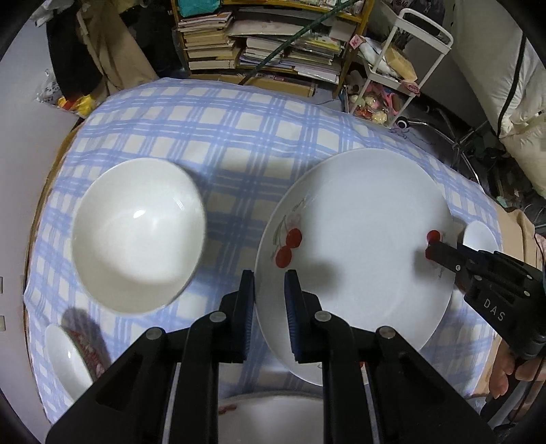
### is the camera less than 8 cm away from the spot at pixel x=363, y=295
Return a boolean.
False

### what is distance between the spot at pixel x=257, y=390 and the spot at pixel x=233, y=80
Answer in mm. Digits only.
940

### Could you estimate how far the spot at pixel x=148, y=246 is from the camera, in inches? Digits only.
7

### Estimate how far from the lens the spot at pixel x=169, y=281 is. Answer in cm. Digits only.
18

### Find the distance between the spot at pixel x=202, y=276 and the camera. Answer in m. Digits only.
0.19

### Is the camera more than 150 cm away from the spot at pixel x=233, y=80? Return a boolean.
False

